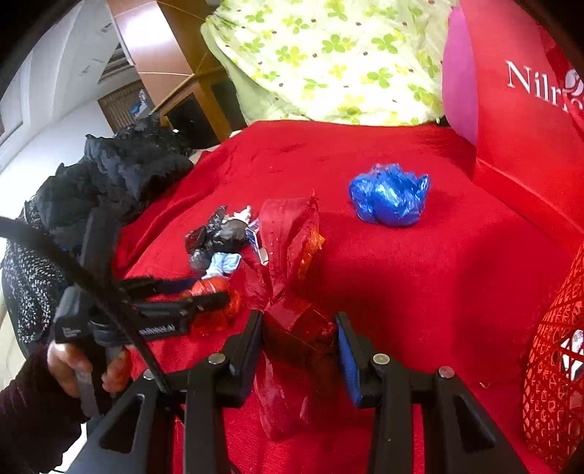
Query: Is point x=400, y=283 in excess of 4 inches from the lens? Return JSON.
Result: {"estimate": true}
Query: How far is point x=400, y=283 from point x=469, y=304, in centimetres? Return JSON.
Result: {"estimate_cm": 7}
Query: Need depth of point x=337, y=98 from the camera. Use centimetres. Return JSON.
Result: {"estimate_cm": 64}
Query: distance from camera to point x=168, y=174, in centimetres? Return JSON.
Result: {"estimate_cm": 65}
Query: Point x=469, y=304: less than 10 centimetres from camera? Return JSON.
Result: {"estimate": false}
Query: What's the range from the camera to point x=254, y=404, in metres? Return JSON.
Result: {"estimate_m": 0.16}
